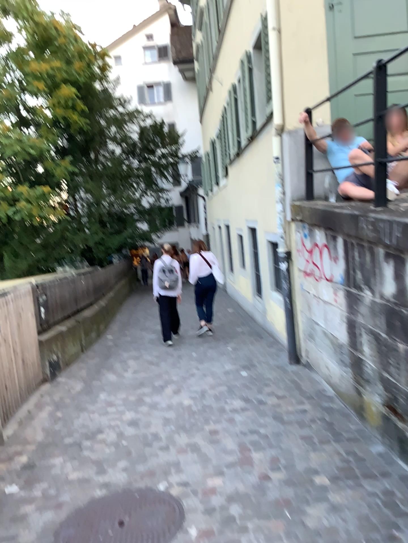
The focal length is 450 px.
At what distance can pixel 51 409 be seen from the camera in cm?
464

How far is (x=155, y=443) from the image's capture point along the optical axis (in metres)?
3.57

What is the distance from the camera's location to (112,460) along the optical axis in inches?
132

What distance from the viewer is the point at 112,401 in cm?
472

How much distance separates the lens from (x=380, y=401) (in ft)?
10.0

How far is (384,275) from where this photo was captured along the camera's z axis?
2846 mm

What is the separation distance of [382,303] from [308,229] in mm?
1706

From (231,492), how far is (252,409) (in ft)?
4.40

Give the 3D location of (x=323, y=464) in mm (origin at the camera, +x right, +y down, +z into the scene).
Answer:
(779, 1295, 2936)

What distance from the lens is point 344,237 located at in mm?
3469

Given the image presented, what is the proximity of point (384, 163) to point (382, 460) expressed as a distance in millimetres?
1947

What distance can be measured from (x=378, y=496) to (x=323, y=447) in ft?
2.09

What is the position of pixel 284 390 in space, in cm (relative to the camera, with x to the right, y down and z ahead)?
(81, 123, 446)

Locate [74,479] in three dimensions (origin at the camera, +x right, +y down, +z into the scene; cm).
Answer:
(-89, 149, 313)

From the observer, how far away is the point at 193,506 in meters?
2.64

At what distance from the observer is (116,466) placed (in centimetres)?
325

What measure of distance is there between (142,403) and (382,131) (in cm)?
330
